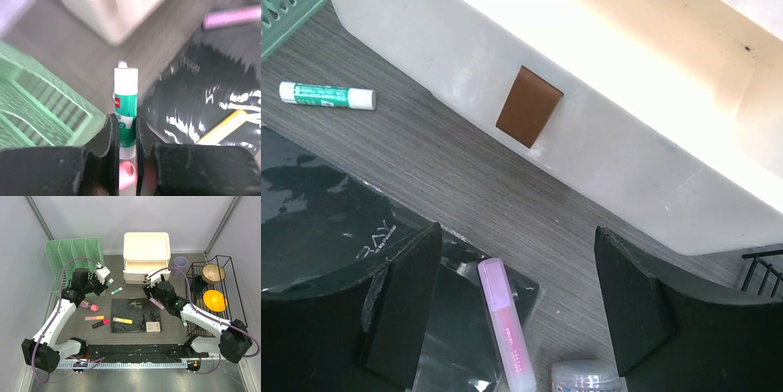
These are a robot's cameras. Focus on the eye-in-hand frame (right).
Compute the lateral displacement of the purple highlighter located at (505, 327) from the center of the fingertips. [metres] Close to 0.013 metres left.
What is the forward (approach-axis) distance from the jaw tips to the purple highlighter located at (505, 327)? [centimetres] About 0.8 centimetres, forward only.
